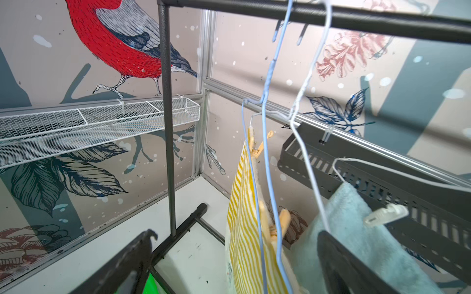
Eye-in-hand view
What would the camera-frame (x right, y down, z forward) coordinates of the white plastic clothespin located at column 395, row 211 be, in m, if you shifted the origin to the gripper's fingertips?
=> (0.201, 0.027, 0.111)
